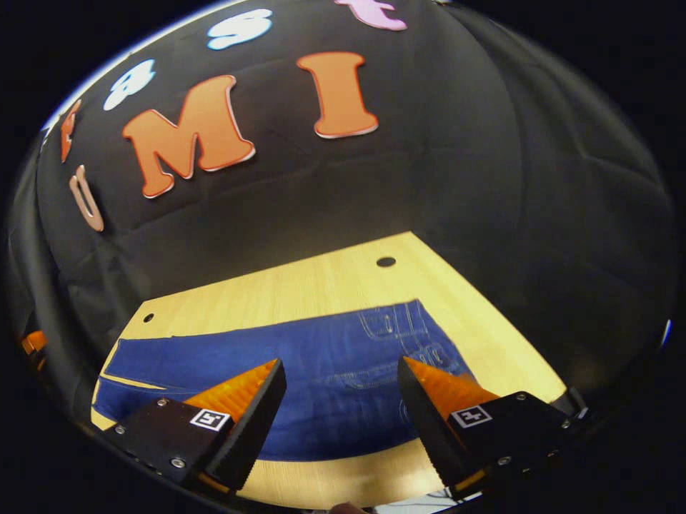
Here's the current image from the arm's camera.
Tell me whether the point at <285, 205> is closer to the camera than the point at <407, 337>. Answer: No
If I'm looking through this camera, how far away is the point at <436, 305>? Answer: 44.8 centimeters
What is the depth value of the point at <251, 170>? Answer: 44.9 centimeters
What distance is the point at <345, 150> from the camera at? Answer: 45.7 centimeters
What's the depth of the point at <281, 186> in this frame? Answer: 49.1 centimeters
